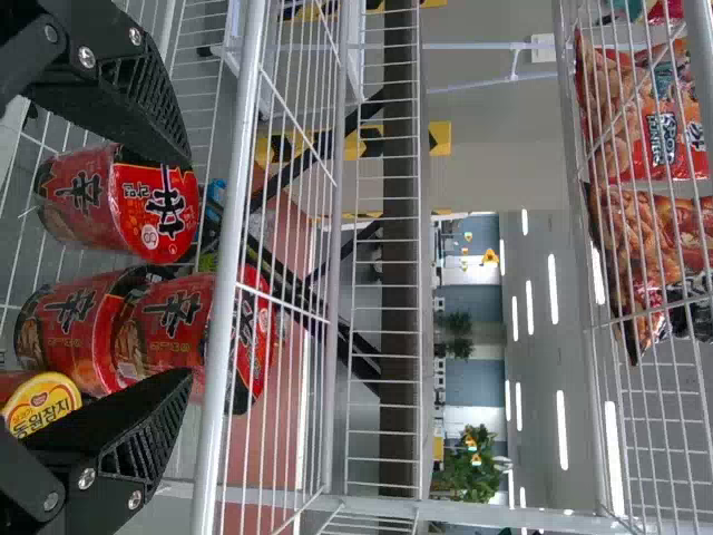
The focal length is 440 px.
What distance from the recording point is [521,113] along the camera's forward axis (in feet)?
5.235

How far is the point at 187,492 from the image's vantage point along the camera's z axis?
1.579ft

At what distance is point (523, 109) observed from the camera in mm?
1597

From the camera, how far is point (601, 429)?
0.430 m

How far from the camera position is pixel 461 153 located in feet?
5.543

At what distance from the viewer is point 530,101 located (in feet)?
5.232

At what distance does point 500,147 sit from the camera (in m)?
1.624

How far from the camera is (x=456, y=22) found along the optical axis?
66.88 inches

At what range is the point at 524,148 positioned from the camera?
63.60 inches
